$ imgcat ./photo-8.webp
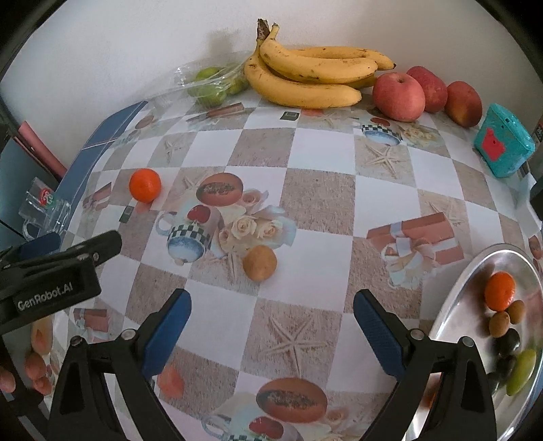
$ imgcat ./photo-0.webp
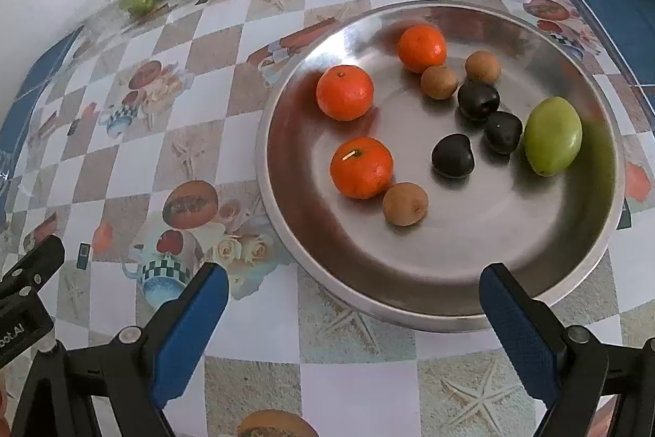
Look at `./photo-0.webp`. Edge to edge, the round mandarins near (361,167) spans 37 millimeters.
